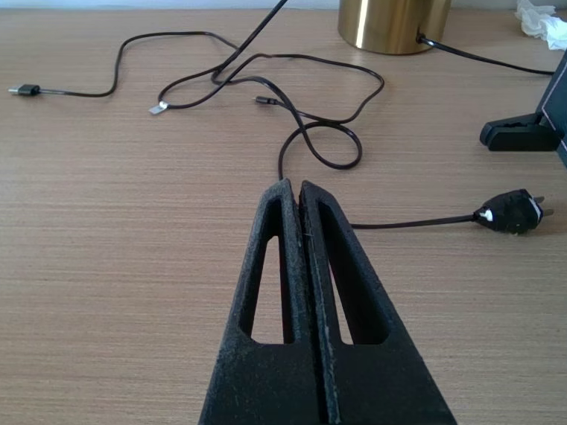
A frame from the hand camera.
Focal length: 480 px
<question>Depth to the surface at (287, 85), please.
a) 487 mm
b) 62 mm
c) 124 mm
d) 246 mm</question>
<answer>a</answer>
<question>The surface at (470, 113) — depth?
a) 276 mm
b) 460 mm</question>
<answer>b</answer>
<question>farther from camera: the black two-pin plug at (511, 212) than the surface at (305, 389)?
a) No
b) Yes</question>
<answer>b</answer>
